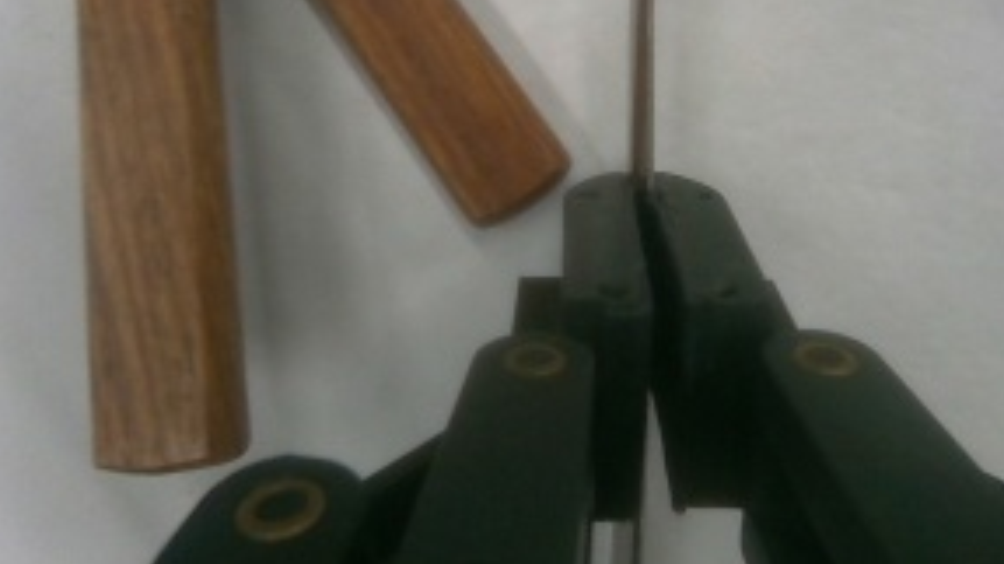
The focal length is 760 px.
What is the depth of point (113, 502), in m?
0.113
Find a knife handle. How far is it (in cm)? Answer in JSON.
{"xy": [159, 257], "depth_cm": 8.6}
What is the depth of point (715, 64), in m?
0.111
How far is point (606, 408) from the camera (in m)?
0.073
